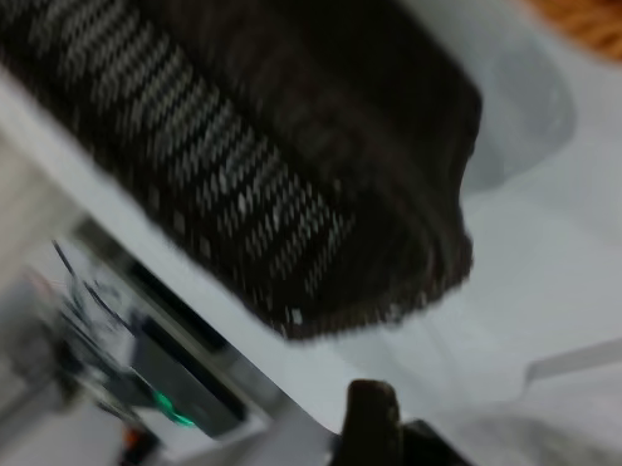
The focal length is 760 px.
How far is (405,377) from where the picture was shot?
0.641 m

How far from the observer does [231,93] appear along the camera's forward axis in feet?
1.426

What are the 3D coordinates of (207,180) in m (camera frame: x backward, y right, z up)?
(-0.428, -0.058, 0.030)

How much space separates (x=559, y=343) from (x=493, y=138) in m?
0.151

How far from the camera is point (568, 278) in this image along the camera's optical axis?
416 mm

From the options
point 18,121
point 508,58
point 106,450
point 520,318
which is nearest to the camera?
point 508,58

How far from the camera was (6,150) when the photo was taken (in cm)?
103.3

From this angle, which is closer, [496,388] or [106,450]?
[496,388]

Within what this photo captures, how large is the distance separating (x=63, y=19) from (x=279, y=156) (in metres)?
0.137

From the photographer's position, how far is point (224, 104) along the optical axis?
1.418 feet

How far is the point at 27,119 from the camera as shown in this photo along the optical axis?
0.841m

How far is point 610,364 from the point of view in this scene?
445 mm

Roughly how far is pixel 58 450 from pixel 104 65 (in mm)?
1878

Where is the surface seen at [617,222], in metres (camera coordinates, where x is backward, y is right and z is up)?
(-0.367, 0.145, 0.005)

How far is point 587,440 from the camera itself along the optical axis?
0.519m

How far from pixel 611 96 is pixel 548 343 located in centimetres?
19.3

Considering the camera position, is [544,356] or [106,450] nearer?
[544,356]

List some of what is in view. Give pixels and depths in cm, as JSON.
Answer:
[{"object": "black basket", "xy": [216, 132], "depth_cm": 43.1}]
